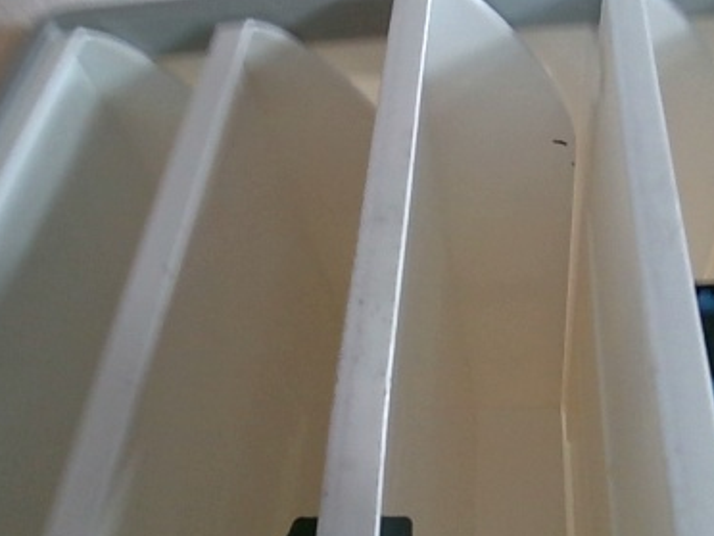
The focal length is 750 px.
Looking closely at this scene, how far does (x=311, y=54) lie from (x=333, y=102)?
0.063ft

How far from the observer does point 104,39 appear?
0.907 feet

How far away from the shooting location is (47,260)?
25.5 cm

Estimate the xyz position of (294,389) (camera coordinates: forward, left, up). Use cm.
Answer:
(28.9, 2.4, -4.7)

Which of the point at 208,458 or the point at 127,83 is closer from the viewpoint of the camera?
the point at 208,458

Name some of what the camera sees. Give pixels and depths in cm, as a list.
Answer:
- drawer (371, 310): 17.2 cm

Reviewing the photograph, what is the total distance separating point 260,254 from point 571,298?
0.486ft

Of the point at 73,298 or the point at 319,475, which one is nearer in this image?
the point at 73,298

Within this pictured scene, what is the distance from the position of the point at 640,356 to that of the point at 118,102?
210 millimetres

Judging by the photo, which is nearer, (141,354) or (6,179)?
(141,354)

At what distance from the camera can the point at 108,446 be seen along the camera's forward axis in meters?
0.177

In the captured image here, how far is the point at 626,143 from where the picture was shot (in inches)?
7.93

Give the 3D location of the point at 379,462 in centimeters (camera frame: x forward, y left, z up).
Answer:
(15.0, -0.5, -3.9)

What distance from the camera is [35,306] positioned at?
24.8 cm

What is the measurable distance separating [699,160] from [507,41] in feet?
0.325

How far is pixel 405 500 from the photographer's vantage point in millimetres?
213

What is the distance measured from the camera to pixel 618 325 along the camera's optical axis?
0.195m

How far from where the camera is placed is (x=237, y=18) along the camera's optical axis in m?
0.270
